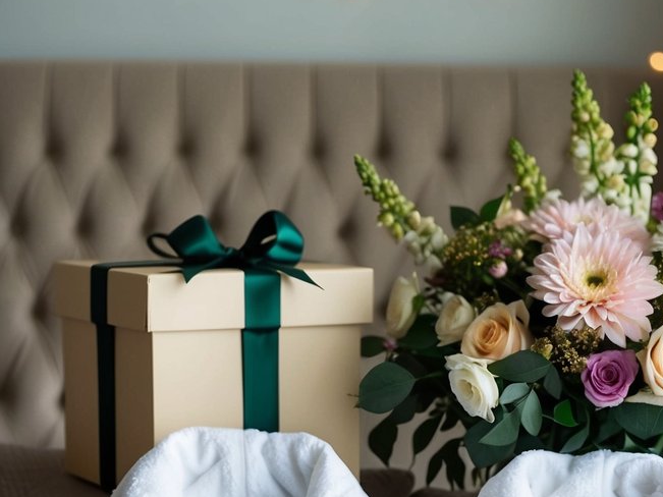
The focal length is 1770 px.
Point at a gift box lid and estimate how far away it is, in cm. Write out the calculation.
Pixel: (212, 297)
Edge pixels: (53, 295), (371, 300)
Size in pixels = √((371 − 53)² + (300 − 295)²) = 318 px
True size ≈ 31.0 cm
Depth = focal length × true size ÷ size in pixels = 1770 × 31.0 ÷ 318 = 172.5 cm
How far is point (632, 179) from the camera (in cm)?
184.7
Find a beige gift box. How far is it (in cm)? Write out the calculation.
Pixel: (207, 357)
Edge pixels: (66, 365), (357, 347)
Size in pixels = √((357 − 66)² + (365 − 347)²) = 292 px
True size ≈ 29.2 cm
Depth = focal length × true size ÷ size in pixels = 1770 × 29.2 ÷ 292 = 177.0 cm
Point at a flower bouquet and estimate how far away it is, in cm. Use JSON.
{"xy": [612, 321], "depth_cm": 166.4}
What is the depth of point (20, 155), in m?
2.303
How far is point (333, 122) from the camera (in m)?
2.331
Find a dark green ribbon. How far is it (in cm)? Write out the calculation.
Pixel: (259, 302)
Edge pixels: (101, 484), (291, 221)
Size in pixels = √((291 − 101)² + (484 − 221)²) = 324 px
True size ≈ 32.3 cm
Depth = focal length × true size ÷ size in pixels = 1770 × 32.3 ÷ 324 = 176.5 cm
